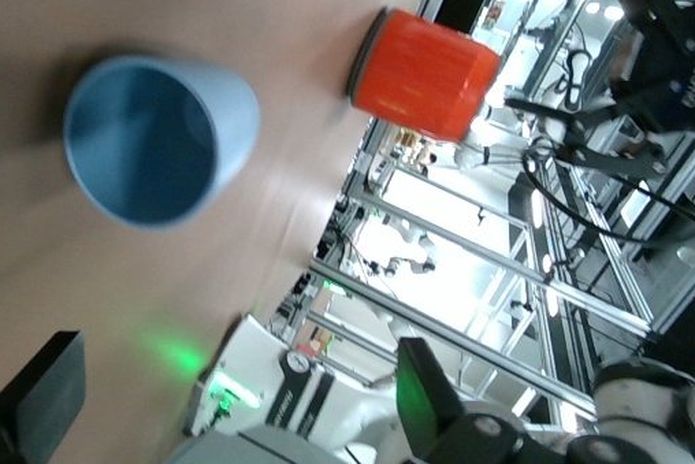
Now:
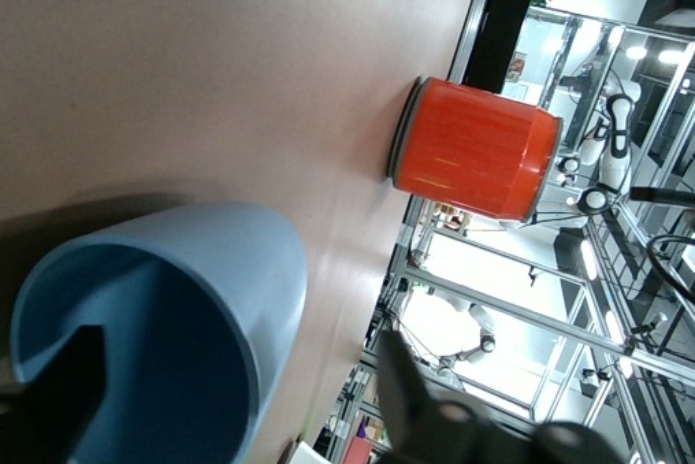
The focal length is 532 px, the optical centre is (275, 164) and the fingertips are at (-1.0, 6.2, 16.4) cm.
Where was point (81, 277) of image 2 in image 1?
[114, 89]
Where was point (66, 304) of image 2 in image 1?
[102, 106]
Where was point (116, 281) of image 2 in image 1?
[135, 98]
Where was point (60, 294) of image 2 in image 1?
[100, 97]
